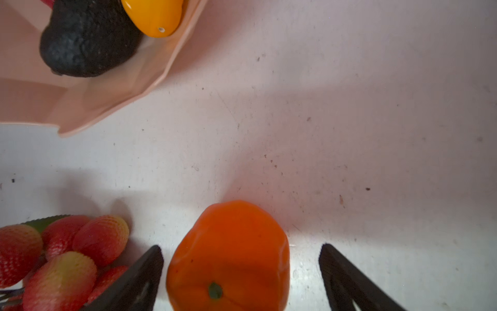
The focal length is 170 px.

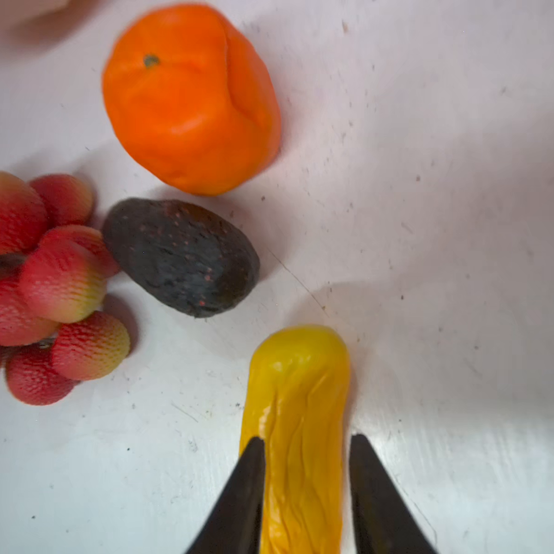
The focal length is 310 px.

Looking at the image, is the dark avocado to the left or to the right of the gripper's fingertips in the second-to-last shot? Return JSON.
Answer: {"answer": "left"}
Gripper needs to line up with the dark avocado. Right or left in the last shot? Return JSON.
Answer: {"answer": "left"}
